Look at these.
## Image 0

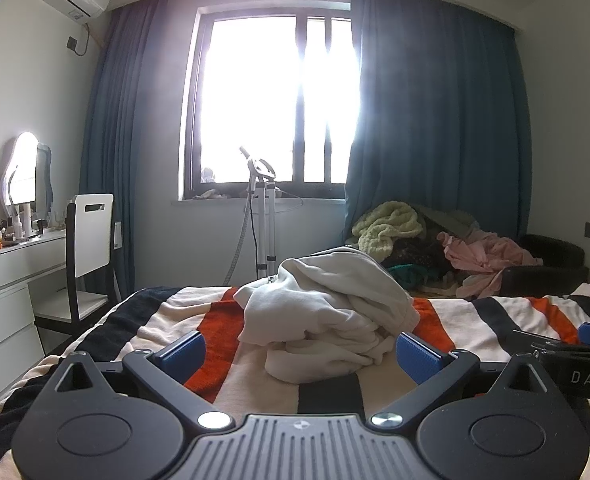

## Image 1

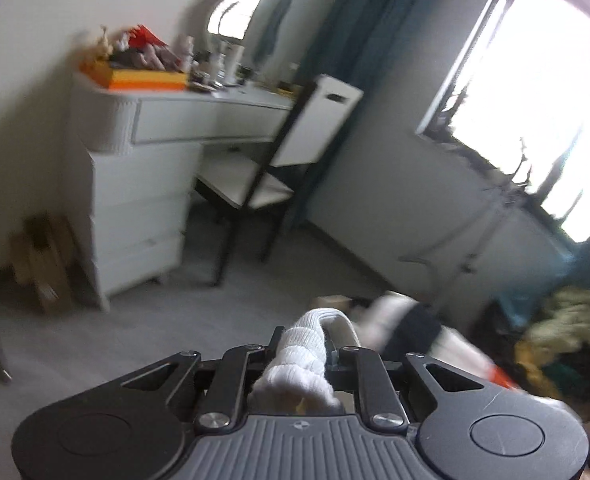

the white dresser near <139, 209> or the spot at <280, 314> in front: The white dresser near <139, 209>
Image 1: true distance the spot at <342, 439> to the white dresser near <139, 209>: 92 cm
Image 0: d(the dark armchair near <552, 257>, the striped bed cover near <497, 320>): 131 cm
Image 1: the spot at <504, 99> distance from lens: 115 cm
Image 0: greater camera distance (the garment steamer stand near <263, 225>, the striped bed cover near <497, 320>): The garment steamer stand
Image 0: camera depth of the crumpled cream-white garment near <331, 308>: 44 cm
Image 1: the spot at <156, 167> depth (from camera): 78 cm
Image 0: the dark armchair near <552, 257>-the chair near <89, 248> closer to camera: The chair
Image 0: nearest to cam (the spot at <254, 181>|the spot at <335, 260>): The spot at <335, 260>
